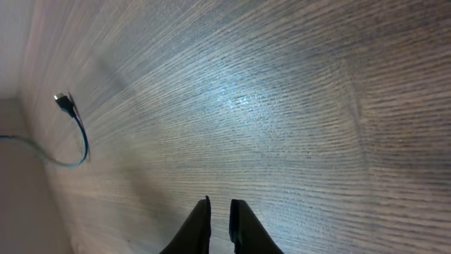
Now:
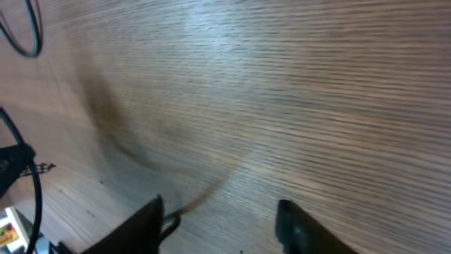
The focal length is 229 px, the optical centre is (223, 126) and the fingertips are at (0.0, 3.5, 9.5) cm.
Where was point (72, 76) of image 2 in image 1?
[113, 169]
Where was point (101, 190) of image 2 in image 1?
[129, 247]
